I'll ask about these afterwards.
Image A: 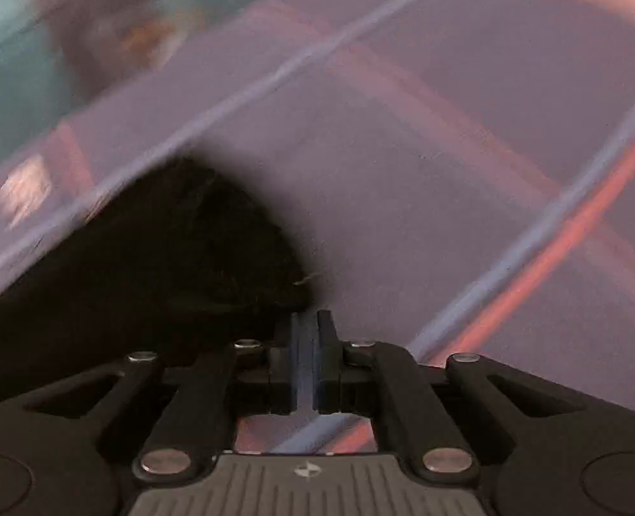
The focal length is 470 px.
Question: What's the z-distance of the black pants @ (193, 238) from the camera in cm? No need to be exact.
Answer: 17 centimetres

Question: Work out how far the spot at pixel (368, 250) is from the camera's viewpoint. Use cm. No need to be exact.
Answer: 16 centimetres

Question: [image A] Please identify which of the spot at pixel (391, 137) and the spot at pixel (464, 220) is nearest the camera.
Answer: the spot at pixel (464, 220)

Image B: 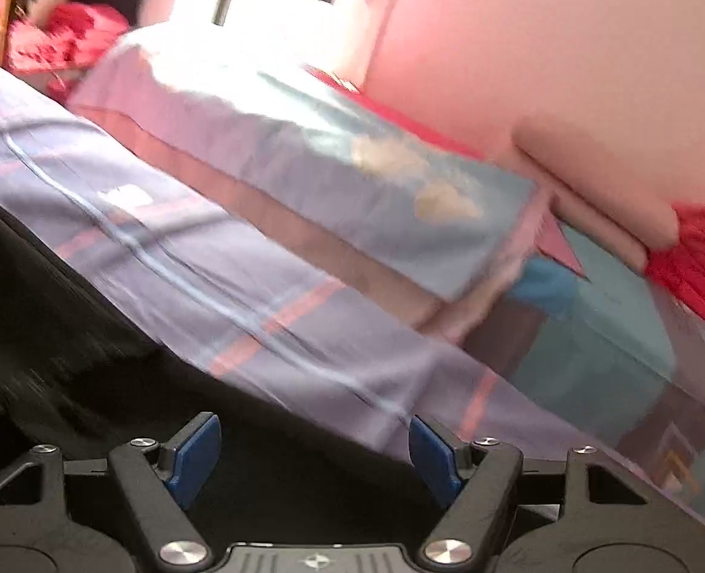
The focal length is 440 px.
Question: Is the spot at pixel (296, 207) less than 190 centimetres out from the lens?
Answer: yes

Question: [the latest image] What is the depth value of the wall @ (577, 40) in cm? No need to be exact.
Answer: 99 centimetres

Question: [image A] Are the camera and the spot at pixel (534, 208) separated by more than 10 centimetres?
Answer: yes

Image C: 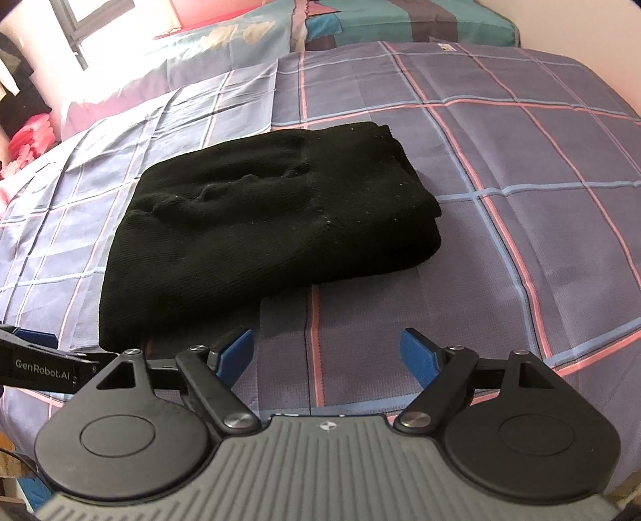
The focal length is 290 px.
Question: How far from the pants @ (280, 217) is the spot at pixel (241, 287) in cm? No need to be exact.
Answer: 5 centimetres

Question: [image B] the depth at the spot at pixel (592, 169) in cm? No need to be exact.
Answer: 91 centimetres

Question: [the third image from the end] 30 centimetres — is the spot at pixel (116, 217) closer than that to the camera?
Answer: yes

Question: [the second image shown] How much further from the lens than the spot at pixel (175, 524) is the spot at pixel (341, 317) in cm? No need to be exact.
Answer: 27 centimetres

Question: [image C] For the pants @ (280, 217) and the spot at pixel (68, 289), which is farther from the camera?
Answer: the spot at pixel (68, 289)

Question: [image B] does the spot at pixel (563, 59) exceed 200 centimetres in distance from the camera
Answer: no

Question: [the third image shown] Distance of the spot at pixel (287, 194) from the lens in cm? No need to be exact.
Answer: 19 centimetres

